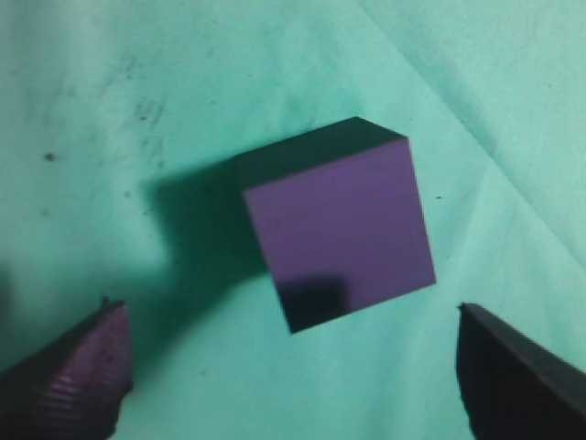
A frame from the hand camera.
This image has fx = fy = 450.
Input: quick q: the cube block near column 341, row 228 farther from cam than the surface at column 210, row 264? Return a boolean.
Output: false
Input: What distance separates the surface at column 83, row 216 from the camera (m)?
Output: 0.194 m
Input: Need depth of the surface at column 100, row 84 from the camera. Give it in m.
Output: 0.182 m
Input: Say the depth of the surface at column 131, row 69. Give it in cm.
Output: 18.2 cm
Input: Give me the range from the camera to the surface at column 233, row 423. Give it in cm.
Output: 23.7 cm
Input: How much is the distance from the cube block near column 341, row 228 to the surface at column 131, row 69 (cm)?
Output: 10.7 cm
